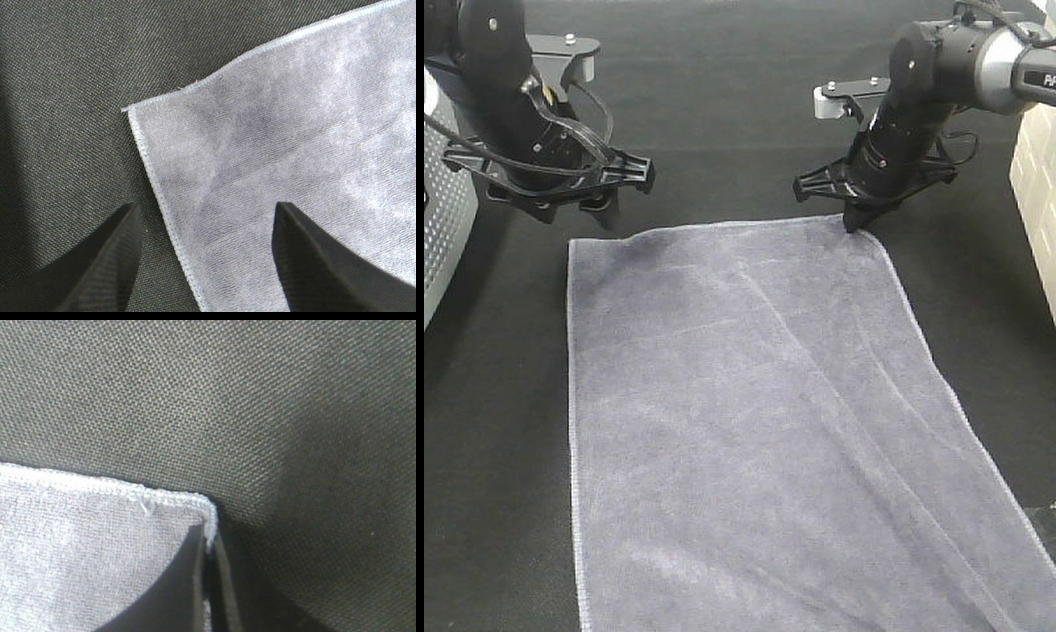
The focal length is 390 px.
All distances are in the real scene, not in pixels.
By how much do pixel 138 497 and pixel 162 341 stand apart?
4.9cm

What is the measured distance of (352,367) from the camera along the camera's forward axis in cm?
12.0

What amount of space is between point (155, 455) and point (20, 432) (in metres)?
0.042

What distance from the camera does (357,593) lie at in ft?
0.408

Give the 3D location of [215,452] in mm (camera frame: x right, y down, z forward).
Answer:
(2, -7, 122)

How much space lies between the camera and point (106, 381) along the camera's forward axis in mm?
121

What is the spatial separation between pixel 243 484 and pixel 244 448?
0.011 metres

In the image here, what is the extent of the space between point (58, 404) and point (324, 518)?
8.8 centimetres

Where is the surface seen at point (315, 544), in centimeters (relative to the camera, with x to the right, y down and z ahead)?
(3.3, 2.1, 12.3)

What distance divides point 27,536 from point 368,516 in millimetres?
110

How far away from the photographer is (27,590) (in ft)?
0.436

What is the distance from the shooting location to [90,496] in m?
0.131

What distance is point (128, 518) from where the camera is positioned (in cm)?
13.0

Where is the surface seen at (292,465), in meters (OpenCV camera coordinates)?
(0.026, -0.003, 0.121)

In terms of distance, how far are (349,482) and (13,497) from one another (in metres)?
0.110

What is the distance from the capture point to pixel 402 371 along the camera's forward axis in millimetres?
120

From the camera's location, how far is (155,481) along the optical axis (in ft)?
0.411

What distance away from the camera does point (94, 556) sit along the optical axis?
131 millimetres
